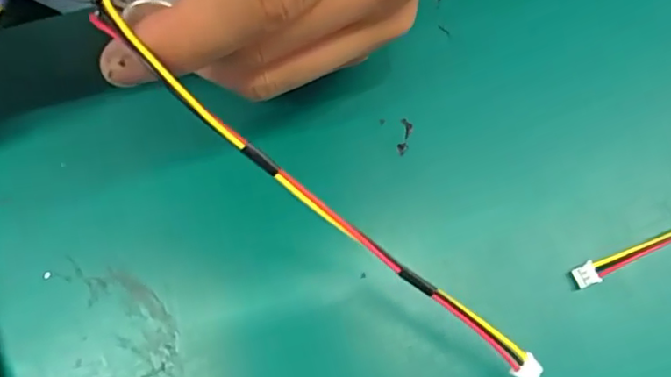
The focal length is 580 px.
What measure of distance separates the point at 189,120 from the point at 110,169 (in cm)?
3.5

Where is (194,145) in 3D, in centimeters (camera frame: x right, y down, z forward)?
(-5.5, -1.7, 22.5)

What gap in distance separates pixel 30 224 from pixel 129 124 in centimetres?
5.0

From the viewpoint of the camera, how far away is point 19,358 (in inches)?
7.42

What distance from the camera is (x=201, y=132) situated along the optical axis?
0.737ft

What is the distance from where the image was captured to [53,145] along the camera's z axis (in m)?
0.214

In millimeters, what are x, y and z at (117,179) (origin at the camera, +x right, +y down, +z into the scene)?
(-84, -4, 223)

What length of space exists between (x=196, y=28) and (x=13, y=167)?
0.118 meters

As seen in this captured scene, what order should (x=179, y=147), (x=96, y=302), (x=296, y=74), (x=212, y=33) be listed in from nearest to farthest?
(x=212, y=33) < (x=296, y=74) < (x=96, y=302) < (x=179, y=147)

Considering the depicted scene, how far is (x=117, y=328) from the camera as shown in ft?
0.621

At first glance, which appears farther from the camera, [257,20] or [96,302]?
[96,302]

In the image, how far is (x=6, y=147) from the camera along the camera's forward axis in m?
0.210

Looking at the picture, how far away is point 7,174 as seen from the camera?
21.0cm

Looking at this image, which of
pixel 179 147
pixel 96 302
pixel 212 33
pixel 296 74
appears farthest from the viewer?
pixel 179 147

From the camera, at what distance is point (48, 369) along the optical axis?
0.608 feet

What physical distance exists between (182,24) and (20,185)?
0.383 ft

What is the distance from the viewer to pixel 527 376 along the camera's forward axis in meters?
0.158

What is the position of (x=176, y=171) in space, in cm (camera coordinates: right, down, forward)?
(-6.2, -0.7, 22.7)

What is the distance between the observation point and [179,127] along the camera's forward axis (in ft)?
0.734

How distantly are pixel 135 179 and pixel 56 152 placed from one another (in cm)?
2.9

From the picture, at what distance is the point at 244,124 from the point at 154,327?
8.1 centimetres

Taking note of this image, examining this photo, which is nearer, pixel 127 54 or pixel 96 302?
pixel 127 54
